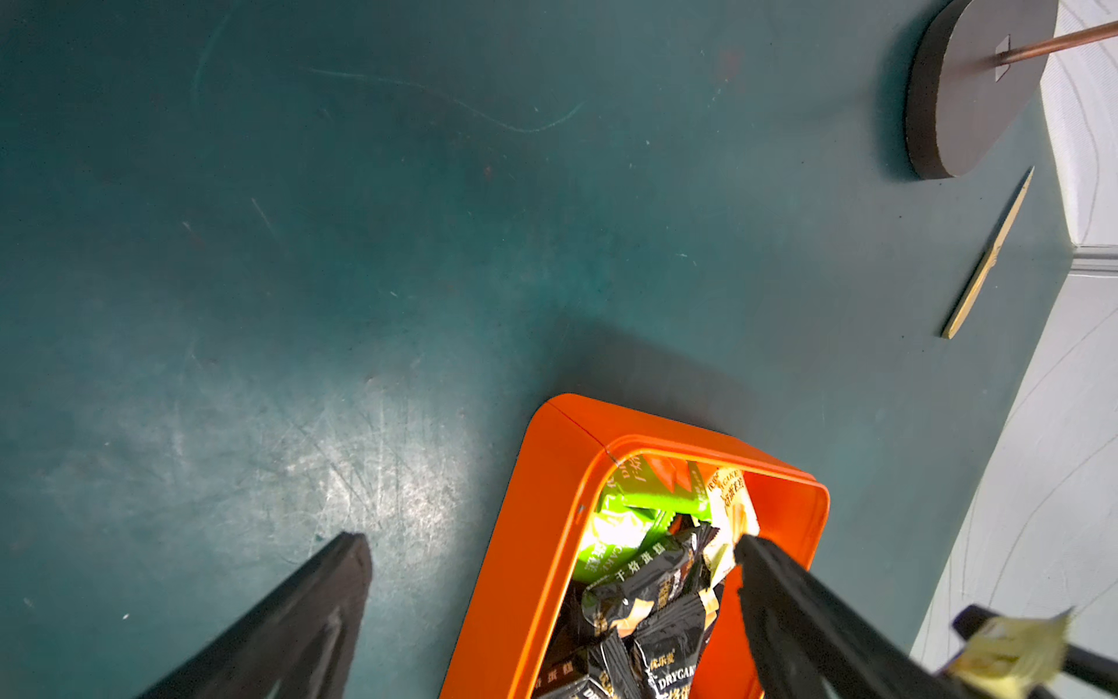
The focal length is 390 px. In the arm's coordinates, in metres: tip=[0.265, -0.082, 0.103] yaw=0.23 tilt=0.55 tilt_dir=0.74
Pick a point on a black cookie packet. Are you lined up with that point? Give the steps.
Black cookie packet: at (591, 673)
Going straight down, the gripper lands at: (457, 422)
Offset right in the picture ≈ 0.043 m
Offset up in the picture ≈ -0.102 m
Picture right, in the arm's axes = (cos(yaw), sin(yaw)) = (cos(0.23), sin(0.23)) = (0.974, 0.228)
Picture up, in the arm's axes = (-sin(yaw), cos(yaw)) = (-0.228, 0.974)
Move = offset right * picture right + offset up * picture up = 0.043 * (0.974, 0.228) + (-0.102) * (-0.228, 0.974) = (0.065, -0.090) m
Target = tip + move = (0.265, -0.082) + (0.065, -0.090) = (0.330, -0.172) m
Distance to move = sqrt(0.065^2 + (-0.090)^2) = 0.111 m
Lined up (within 0.02 m)? 0.111 >= 0.02, so no
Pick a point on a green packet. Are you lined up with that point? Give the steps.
Green packet: at (654, 482)
Going straight down, the gripper lands at: (457, 422)
Offset right in the picture ≈ 0.081 m
Offset up in the picture ≈ -0.029 m
Picture right, in the arm's axes = (cos(yaw), sin(yaw)) = (cos(0.23), sin(0.23)) = (0.974, 0.228)
Picture up, in the arm's axes = (-sin(yaw), cos(yaw)) = (-0.228, 0.974)
Move = offset right * picture right + offset up * picture up = 0.081 * (0.974, 0.228) + (-0.029) * (-0.228, 0.974) = (0.086, -0.010) m
Target = tip + move = (0.265, -0.082) + (0.086, -0.010) = (0.351, -0.092) m
Distance to move = sqrt(0.086^2 + (-0.010)^2) = 0.087 m
Lined up (within 0.02 m)? 0.087 >= 0.02, so no
